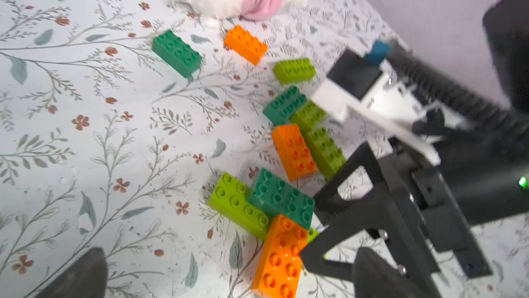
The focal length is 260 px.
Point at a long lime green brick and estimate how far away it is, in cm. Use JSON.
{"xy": [227, 200], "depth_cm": 25.9}
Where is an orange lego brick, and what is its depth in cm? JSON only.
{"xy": [281, 264], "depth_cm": 22.9}
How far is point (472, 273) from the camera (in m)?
0.157
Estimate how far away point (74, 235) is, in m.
0.220
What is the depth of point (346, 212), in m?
0.179
